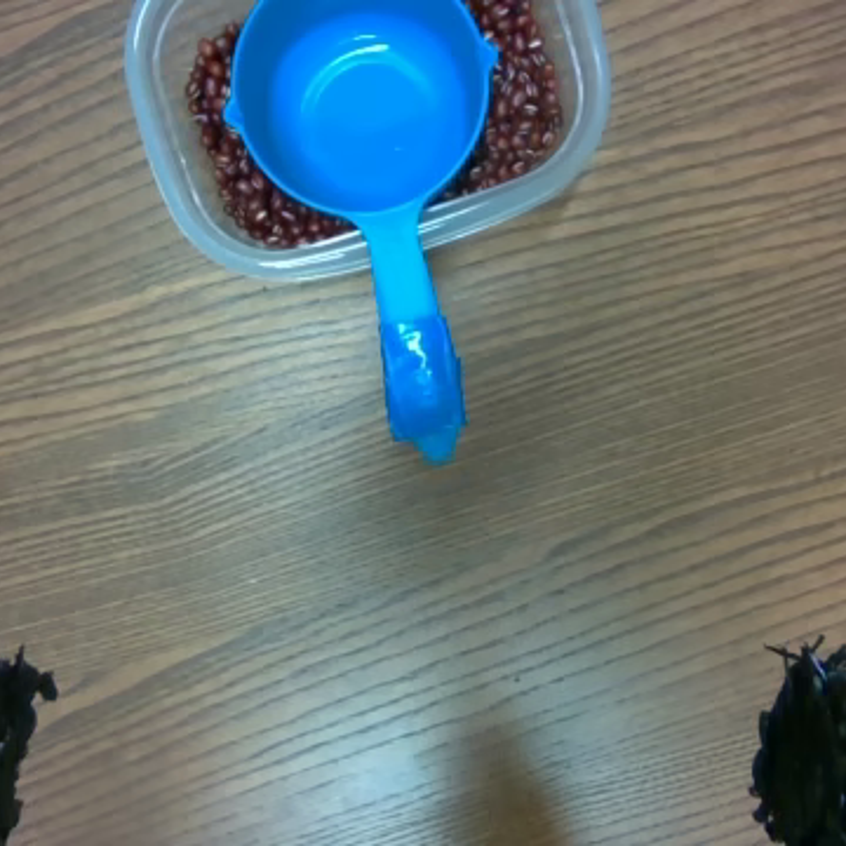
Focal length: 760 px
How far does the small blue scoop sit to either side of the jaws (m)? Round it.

left: 0.02

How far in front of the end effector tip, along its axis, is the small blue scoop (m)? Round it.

0.25

